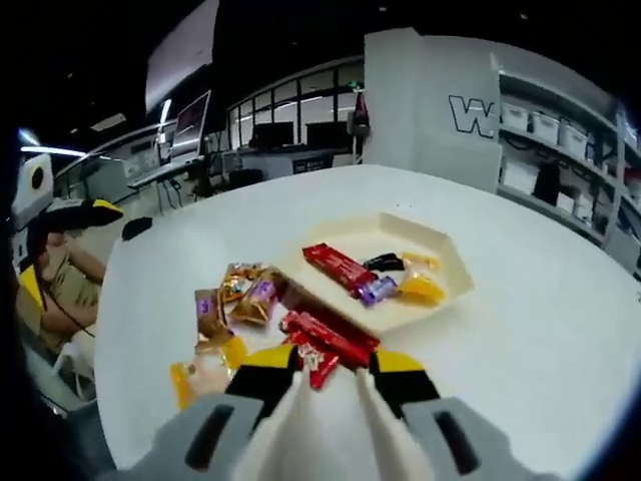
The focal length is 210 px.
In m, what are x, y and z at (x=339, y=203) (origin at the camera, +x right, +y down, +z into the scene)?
(0.017, -0.108, 0.464)

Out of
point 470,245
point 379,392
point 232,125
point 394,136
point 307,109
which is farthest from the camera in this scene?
point 232,125

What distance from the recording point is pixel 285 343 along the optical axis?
0.504 feet

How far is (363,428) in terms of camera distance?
99 millimetres

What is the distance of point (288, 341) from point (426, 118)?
2.688 m

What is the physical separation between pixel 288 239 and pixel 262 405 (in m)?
0.277

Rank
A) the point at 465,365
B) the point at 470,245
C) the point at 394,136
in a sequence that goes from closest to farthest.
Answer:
the point at 465,365 < the point at 470,245 < the point at 394,136

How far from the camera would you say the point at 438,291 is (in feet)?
0.621

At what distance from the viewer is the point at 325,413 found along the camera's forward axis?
11.0 cm

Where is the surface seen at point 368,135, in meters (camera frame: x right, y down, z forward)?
(0.455, -1.455, 2.315)

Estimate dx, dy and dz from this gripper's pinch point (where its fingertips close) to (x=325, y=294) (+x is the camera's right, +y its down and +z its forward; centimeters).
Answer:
(-1.8, -1.4, 7.7)

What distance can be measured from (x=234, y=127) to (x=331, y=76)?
10.406ft

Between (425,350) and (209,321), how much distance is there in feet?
0.618

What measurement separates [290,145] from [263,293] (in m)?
2.978

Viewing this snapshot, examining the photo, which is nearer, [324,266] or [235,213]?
[324,266]

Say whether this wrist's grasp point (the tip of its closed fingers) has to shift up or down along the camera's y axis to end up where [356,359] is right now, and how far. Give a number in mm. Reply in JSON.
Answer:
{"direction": "down", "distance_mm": 22}

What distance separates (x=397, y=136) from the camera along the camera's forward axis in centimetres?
213.2

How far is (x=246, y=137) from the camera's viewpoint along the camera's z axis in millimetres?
4660

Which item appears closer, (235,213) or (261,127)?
(235,213)

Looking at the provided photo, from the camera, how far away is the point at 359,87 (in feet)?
8.513

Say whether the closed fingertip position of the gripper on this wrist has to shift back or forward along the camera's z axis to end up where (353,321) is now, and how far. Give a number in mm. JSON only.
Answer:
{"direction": "forward", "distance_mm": 31}

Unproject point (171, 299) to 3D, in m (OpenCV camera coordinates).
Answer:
(-0.192, 0.057, 0.193)

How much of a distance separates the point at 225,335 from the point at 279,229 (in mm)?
226

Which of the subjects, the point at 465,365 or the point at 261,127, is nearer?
the point at 465,365

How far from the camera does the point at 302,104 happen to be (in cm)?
334.7

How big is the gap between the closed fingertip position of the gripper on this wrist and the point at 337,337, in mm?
26

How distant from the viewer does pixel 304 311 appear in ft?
0.575
